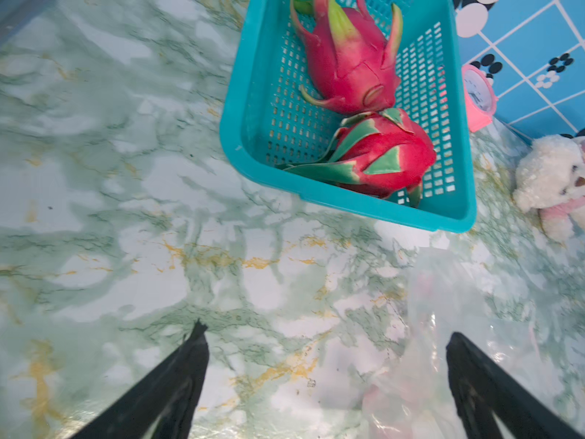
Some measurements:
the point at (53,194) observed depth: 22.0 cm
measured distance the point at (53,194) to the point at (181,74): 15.3 cm
depth to the point at (175,372): 8.4 cm
the point at (74,227) camera depth: 22.1 cm
the point at (178,230) z distance from camera: 24.5 cm
distance the point at (459,111) to the point at (74,227): 39.6 cm
estimated 3D distance, the point at (175,372) to the point at (178,230): 17.8 cm
